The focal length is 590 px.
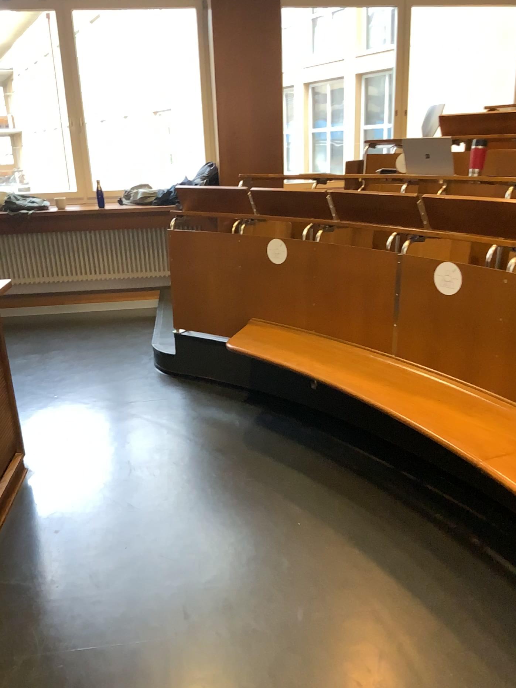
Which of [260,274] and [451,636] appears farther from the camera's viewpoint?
[260,274]

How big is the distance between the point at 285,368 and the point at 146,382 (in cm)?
117

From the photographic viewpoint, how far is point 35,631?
1.95 m

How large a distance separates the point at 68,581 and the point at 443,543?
1415mm

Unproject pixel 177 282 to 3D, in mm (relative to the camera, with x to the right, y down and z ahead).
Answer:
(-528, -401, 3840)

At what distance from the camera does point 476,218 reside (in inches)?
97.8

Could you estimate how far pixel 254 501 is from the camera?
103 inches

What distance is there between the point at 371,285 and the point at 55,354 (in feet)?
8.83

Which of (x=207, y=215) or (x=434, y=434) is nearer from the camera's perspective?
(x=434, y=434)

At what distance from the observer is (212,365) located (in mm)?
3879

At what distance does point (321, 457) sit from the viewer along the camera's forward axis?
9.63 feet

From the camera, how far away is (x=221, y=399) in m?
3.64

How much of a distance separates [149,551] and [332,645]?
81 centimetres

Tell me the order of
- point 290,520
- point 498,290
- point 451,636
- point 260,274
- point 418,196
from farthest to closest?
1. point 260,274
2. point 418,196
3. point 290,520
4. point 498,290
5. point 451,636

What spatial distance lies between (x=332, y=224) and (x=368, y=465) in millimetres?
1229

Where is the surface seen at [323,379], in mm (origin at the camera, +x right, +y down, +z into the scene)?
(304, 164, 2726)

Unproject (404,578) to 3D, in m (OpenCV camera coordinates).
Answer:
(0.52, 0.84, 2.12)

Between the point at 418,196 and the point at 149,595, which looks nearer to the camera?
the point at 149,595

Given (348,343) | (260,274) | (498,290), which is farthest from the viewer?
(260,274)

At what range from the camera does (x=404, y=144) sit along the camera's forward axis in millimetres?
3540

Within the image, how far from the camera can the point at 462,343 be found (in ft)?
8.19

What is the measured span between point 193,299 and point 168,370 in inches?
22.0

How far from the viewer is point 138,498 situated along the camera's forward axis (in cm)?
265
